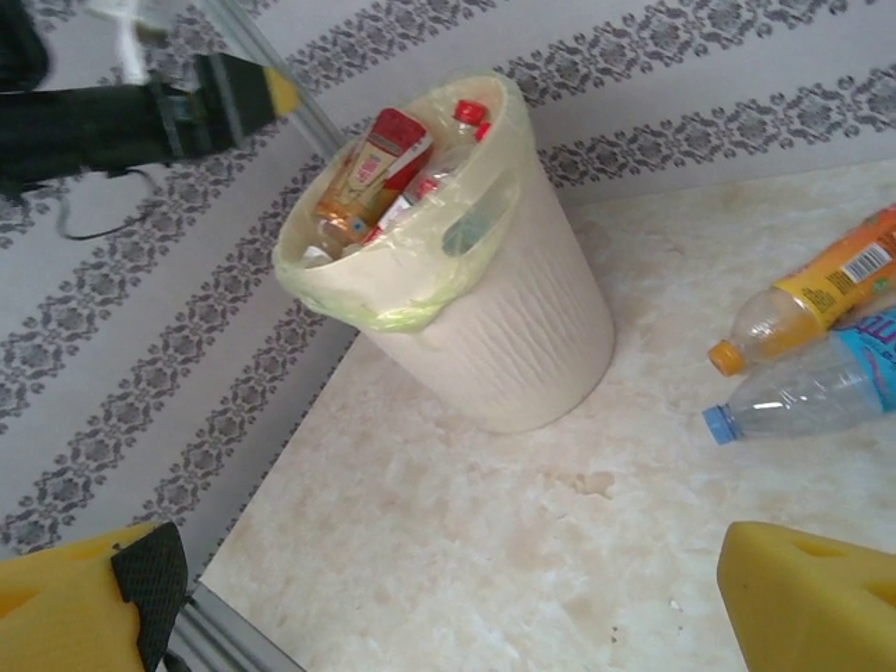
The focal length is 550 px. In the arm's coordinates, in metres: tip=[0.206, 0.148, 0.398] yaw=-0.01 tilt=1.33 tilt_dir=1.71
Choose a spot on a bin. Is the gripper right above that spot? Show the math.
Bin: at (501, 325)
Where the gripper would land: below the picture
Gap right in the picture ≈ -0.081 m
Gap up in the picture ≈ 0.328 m
Picture right, in the arm's axes = (cos(yaw), sin(yaw)) = (cos(-0.01), sin(-0.01)) = (1.000, -0.010)
Picture up, in the arm's axes = (-sin(yaw), cos(yaw)) = (0.010, 1.000)
Move = gap right * picture right + gap up * picture up = -0.081 * (1.000, -0.010) + 0.328 * (0.010, 1.000) = (-0.078, 0.329) m
New position = tip + move = (0.206, 0.148) + (-0.078, 0.329) = (0.128, 0.477) m
Distance to move = sqrt((-0.078)^2 + 0.329^2) = 0.338 m
Lined up (within 0.02 m)? 0.338 >= 0.02, so no
